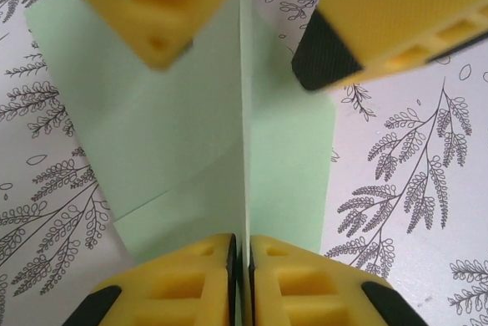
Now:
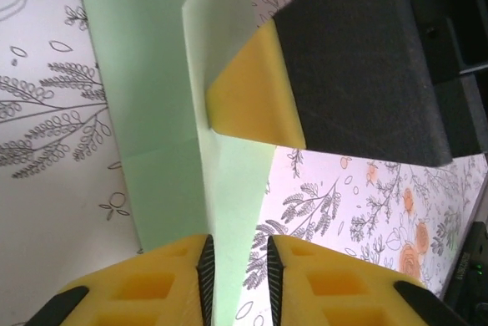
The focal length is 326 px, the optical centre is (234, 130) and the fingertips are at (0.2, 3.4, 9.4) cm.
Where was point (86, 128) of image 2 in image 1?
[87, 214]
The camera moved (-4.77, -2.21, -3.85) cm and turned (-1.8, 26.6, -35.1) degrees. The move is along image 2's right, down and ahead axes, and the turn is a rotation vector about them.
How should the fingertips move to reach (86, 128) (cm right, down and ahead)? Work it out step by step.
Same point in image 1: (87, 214)
Lens distortion: small
With the camera's turn undone = (87, 214) rotated by (1.8, -26.6, 35.1) degrees = (-190, 34)
Disparity in x = -190 − 86 = -276 px
Pixels from centre = -190 − 234 = -424 px
Depth = (focal length × move right − pixels from centre × move ahead) / disparity = (326 × (-4.77) − (-424) × (-3.85)) / (-276) = (-1555.02 − 1632.4) / (-276) = -3187.42 / (-276) = 11.5 cm
Right of the camera = (x − centre x) × depth / focal length = (86 − 234) × 11.5 / 326 = -5.2 cm
Down from the camera = (y − centre y) × depth / focal length = (128 − 130) × 11.5 / 326 = -0.1 cm
From the fingertips = (right, down, depth) − fingertips = (-5.2, -0.1, 11.5) − (0.2, 3.4, 9.4) = (-5.4, -3.5, 2.1) cm
Would closing now pinch that exact spot? no
